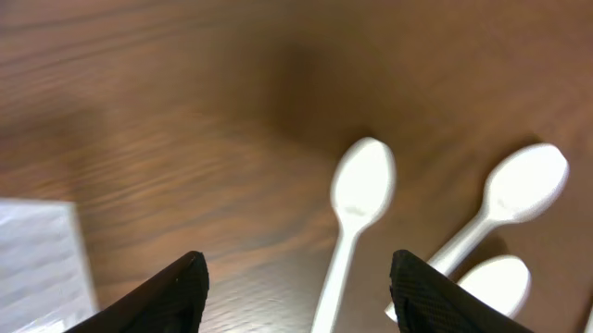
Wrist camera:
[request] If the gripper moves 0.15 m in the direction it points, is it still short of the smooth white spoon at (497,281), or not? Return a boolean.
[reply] False
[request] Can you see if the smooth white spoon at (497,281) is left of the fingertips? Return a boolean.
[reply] False
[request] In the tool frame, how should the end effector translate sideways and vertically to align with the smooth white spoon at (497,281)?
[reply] Right 0.148 m; down 0.097 m
